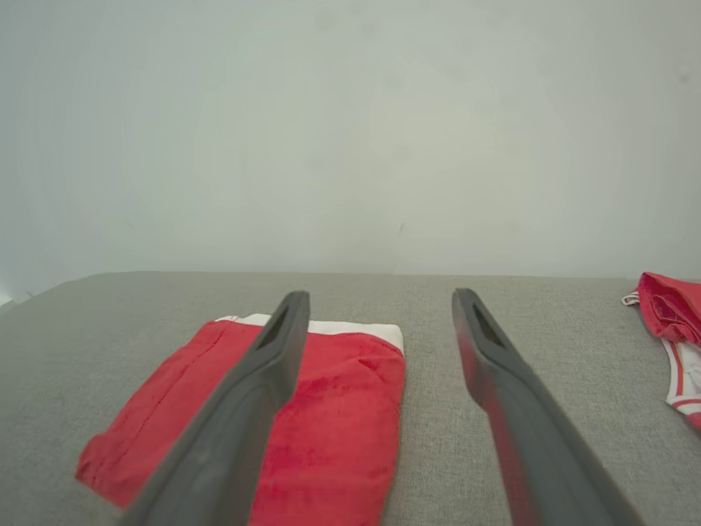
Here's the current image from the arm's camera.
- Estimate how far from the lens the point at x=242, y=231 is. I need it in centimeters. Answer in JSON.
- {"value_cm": 71.4}
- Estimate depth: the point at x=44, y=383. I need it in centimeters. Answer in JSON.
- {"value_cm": 35.2}
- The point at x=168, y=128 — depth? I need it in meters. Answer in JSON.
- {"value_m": 0.674}
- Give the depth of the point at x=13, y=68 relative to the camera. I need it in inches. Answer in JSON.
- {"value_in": 28.7}
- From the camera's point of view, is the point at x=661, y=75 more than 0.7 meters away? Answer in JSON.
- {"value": false}
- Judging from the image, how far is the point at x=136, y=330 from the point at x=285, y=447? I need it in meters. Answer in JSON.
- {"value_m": 0.291}
